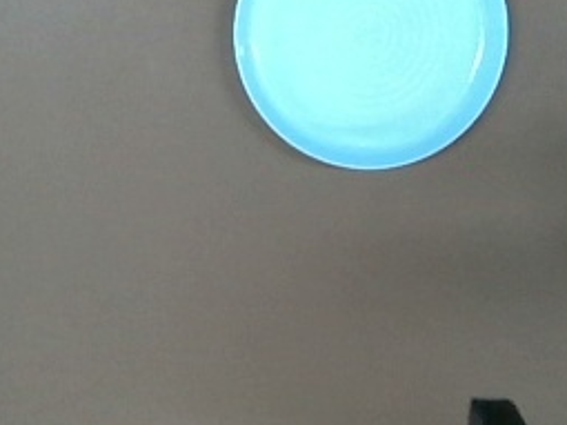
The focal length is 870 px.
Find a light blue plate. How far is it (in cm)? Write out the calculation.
Pixel: (372, 30)
Edge pixels: (232, 33), (510, 33)
Size in the image = 510 - 232 = 278 px
Physical size ≈ 19.1 cm
Depth = focal length × physical size / size in the image = 870 × 19.1 / 278 = 59.8 cm
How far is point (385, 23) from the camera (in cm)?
59.9
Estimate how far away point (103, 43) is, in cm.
60.9
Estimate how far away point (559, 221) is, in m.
0.616
